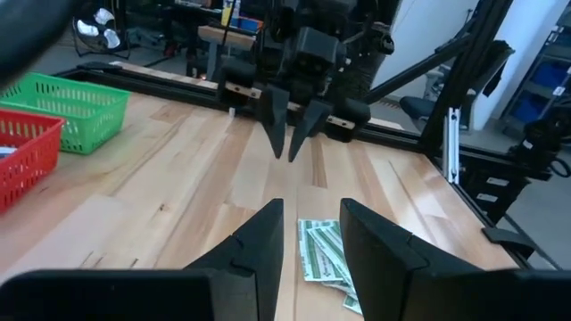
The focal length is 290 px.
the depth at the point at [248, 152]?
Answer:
0.455 metres from the camera.
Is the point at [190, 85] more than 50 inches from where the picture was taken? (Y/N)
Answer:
N.
